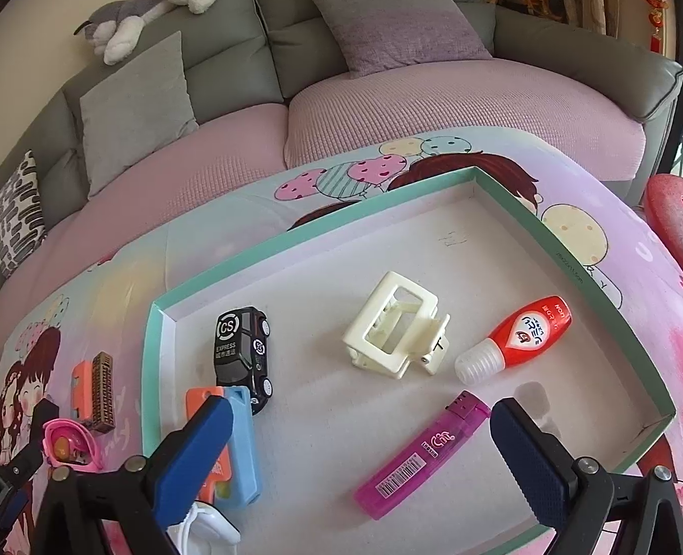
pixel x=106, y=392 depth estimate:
21.0 cm
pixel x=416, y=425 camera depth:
14.5 cm
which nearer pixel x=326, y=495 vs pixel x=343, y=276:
pixel x=326, y=495
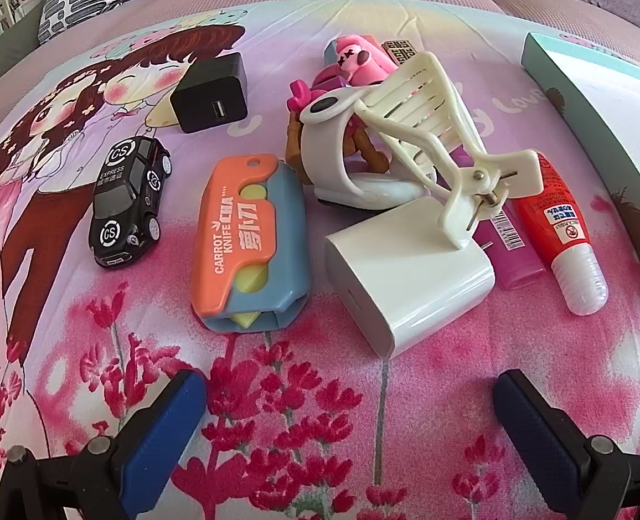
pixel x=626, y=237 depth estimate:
11.8 cm
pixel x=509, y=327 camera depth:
10.5 cm
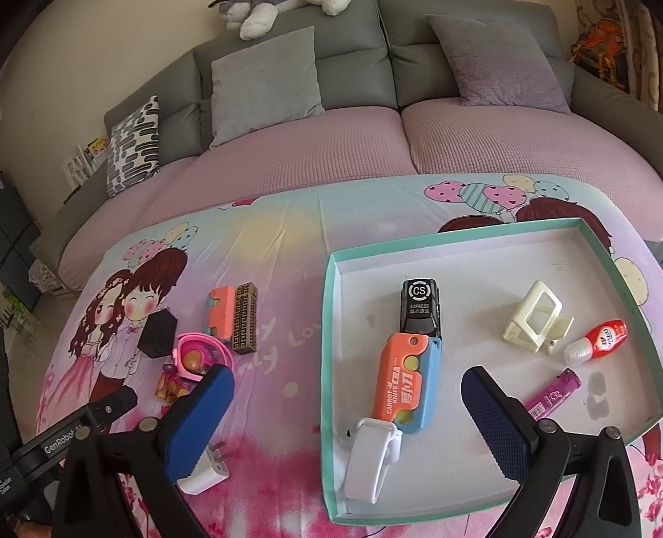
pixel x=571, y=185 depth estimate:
28.9 cm
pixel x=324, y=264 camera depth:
30.2 cm
